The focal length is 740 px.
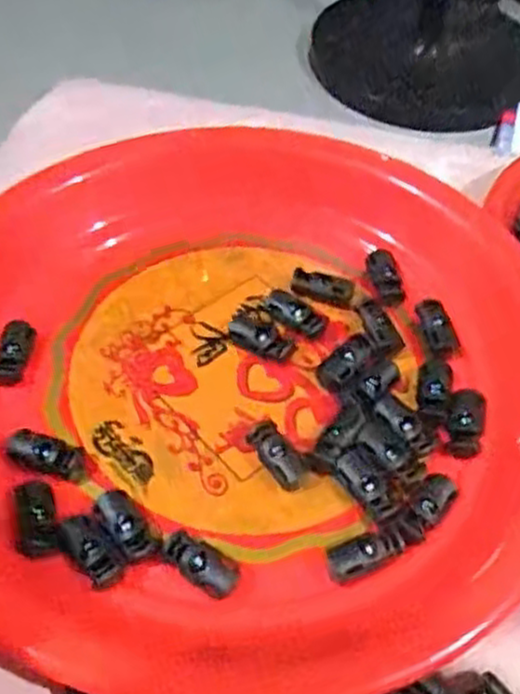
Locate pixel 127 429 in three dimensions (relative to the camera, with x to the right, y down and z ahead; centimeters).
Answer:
(-5.1, 3.2, 28.4)

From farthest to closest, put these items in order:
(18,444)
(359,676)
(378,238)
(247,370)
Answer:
(378,238) > (247,370) > (18,444) > (359,676)

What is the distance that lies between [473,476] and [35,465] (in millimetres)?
162

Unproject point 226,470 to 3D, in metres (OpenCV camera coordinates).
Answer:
(-0.013, 0.046, 0.276)

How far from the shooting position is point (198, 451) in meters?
0.280

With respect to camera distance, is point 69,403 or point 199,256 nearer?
point 69,403

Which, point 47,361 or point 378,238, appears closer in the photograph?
point 47,361

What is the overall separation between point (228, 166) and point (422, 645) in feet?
0.750

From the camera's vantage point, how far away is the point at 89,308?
0.322 meters

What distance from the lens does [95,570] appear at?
0.244m

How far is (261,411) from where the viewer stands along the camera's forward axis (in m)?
0.292

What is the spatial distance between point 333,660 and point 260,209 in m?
0.203

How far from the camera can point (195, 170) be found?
352 mm

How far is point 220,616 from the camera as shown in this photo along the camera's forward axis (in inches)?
9.50

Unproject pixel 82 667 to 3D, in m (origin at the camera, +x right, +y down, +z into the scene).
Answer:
(-0.053, 0.095, 0.214)

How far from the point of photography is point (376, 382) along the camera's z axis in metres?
0.292

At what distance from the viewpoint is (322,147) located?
0.344m

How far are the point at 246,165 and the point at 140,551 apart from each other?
0.622ft

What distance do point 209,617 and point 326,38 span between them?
4.314 ft

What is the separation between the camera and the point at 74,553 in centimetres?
24.7

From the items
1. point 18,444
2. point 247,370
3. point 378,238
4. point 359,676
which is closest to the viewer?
point 359,676

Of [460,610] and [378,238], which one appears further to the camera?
[378,238]

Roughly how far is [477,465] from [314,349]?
79mm
